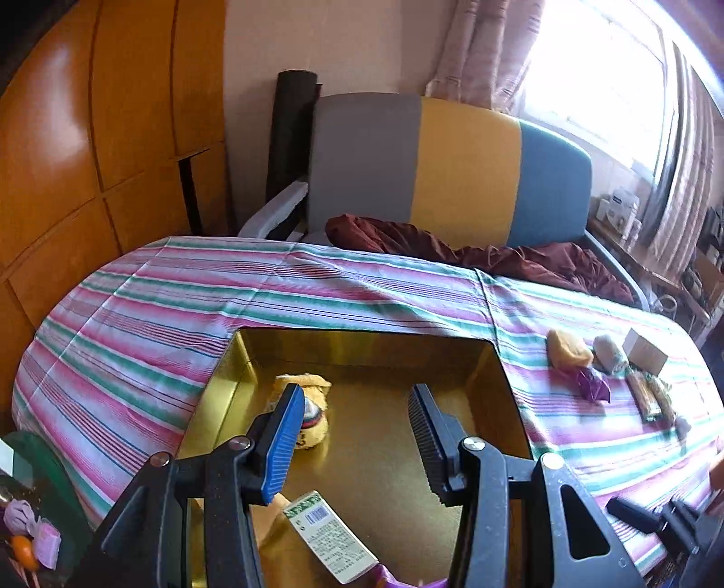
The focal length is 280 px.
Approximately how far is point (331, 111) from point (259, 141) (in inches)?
18.21

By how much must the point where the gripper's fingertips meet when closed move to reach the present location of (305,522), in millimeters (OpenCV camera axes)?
(-33, 104, 18)

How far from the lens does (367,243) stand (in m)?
0.534

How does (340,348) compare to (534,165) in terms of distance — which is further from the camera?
(534,165)

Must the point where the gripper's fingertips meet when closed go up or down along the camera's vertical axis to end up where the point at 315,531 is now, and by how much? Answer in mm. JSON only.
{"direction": "down", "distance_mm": 108}

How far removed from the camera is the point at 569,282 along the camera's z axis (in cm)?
47.5

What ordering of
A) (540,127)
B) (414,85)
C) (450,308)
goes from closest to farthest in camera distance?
(450,308)
(540,127)
(414,85)

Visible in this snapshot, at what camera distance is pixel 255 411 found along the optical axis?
25.4cm

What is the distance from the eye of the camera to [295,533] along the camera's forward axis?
0.150 m

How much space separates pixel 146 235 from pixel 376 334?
0.896 meters

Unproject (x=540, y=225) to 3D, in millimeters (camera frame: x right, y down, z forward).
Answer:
(697, -342, 837)

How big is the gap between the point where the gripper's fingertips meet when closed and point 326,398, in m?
0.151

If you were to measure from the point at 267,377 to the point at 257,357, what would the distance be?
0.099ft

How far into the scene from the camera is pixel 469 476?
66 millimetres

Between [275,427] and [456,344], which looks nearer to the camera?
[275,427]

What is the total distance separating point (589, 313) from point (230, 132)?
150.6cm

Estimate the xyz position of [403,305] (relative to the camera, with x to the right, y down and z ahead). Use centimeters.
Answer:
(6.4, -1.5, 36.6)

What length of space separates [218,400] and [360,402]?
0.140m

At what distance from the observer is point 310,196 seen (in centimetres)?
93.4

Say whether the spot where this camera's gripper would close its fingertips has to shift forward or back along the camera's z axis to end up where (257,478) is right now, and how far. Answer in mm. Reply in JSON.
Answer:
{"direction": "back", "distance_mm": 64}

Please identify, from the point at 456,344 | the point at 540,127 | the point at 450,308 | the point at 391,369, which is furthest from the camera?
the point at 540,127

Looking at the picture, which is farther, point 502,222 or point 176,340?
point 502,222

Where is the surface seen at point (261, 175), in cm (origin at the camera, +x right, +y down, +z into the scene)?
(-45.1, -67.5, 116.0)

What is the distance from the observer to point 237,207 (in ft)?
4.141

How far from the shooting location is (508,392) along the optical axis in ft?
0.707

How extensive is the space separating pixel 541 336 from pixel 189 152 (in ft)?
4.066

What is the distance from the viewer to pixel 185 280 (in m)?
0.426
